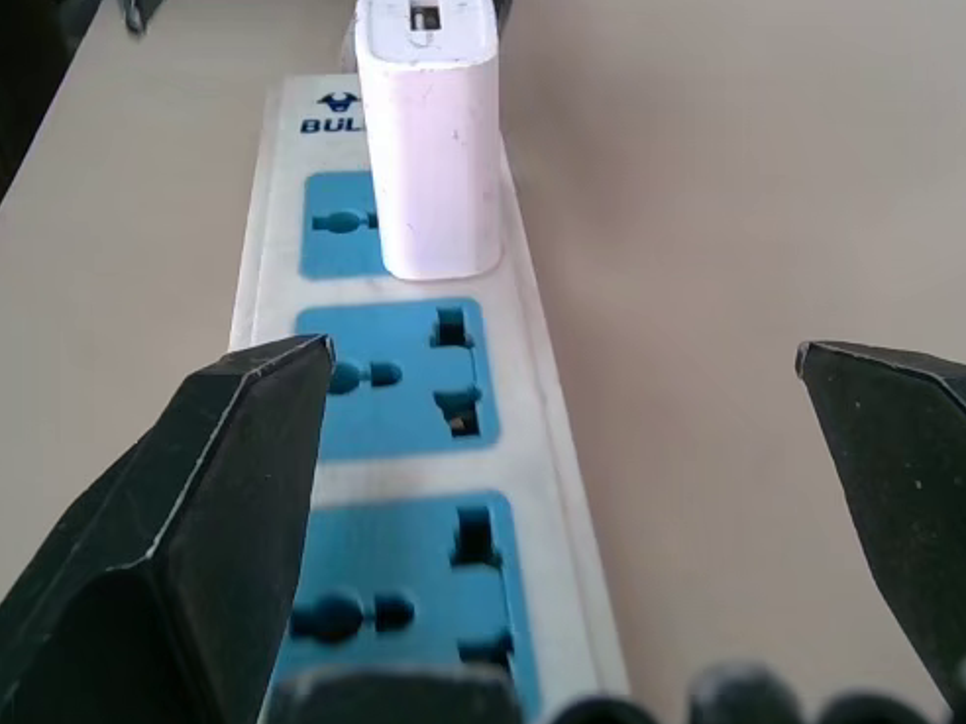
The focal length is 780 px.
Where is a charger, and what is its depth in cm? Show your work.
Pixel: (429, 112)
Edge pixels: (366, 125), (499, 120)
Apparent span = sqrt((499 - 366)^2 + (125 - 120)^2) = 133 px
Real span: about 2.2 cm
Depth = focal length * real span / apparent span = 780 * 2.2 / 133 = 12.9 cm
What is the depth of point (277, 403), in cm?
8.2
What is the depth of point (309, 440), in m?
0.10
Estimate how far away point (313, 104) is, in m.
0.19
